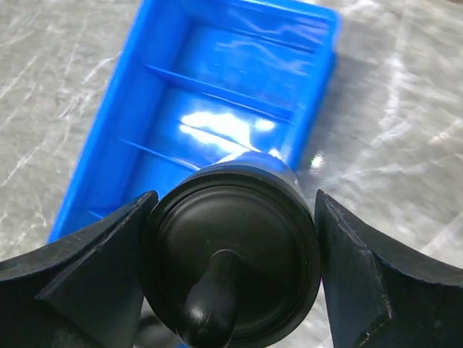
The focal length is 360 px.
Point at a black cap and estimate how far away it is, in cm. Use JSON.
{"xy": [229, 269], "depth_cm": 10.6}
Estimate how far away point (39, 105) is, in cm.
49.3
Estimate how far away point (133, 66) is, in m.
0.375
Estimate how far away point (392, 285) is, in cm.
6.8
